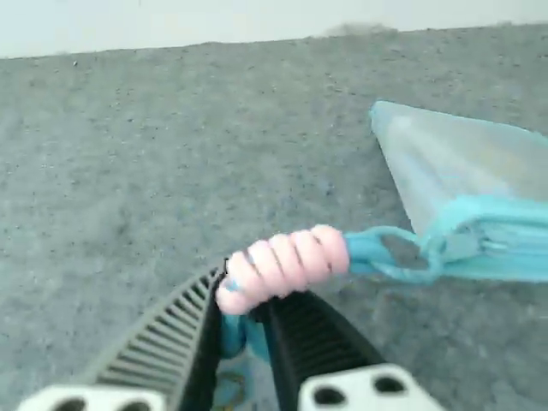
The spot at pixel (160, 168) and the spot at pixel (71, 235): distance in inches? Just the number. 2.9
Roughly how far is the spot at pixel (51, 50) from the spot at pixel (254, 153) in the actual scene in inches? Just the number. 10.4
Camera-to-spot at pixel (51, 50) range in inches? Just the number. 15.4
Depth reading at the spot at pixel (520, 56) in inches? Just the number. 12.9
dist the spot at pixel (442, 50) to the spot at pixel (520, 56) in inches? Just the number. 2.5
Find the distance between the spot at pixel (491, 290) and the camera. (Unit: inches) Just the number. 8.2
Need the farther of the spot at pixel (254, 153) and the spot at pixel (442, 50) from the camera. spot at pixel (442, 50)
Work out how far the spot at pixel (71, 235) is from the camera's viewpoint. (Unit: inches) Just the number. 9.7
